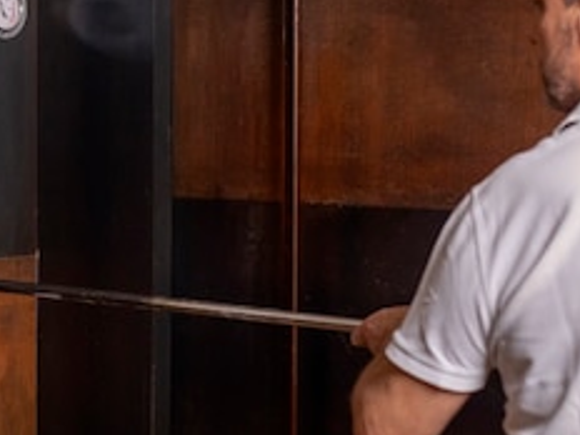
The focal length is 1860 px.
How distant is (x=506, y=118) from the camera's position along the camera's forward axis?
3.40 meters

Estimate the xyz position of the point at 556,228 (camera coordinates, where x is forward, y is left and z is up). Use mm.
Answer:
(1947, -277, -12)

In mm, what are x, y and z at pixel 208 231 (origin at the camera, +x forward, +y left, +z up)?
(3839, 168, -28)

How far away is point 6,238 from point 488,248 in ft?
6.77

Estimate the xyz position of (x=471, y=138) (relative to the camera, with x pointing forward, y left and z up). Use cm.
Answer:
(345, -33, 15)

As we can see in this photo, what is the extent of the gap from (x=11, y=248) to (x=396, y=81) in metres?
0.92

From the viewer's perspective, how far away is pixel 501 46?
3.40 m

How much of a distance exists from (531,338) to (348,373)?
5.47 ft

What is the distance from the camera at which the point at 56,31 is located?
3892mm

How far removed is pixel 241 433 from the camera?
3.81 meters

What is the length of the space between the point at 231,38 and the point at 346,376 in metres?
0.72

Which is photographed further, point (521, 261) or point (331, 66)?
point (331, 66)

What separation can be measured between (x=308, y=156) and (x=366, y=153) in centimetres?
13

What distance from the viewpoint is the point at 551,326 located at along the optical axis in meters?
1.97

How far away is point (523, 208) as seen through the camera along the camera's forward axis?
1.97 metres

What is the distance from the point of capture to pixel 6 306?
12.7 feet

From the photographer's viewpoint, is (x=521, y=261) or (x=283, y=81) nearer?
(x=521, y=261)

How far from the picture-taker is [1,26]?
12.5 ft

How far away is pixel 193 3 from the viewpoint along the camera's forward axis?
12.5 feet

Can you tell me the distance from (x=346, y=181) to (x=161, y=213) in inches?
18.0
